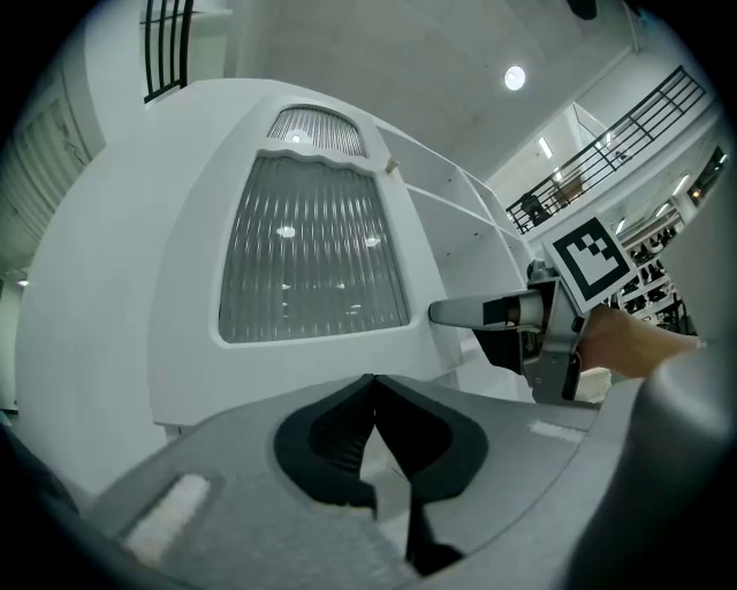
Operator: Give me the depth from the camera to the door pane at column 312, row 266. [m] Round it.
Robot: approximately 0.16 meters
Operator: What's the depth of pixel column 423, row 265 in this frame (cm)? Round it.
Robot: approximately 20 centimeters
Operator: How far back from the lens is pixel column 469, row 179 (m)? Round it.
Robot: approximately 0.61 meters
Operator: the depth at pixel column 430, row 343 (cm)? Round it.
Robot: approximately 17 centimeters
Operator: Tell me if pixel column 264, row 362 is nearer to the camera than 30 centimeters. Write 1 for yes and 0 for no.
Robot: 1
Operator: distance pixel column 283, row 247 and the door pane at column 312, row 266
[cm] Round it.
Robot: approximately 3 centimeters
